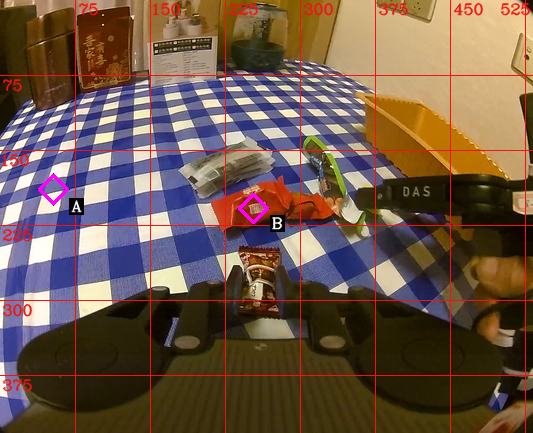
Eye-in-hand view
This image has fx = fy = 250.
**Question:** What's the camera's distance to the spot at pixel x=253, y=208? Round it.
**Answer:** around 0.20 m

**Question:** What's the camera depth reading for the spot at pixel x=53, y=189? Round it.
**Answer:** around 0.20 m

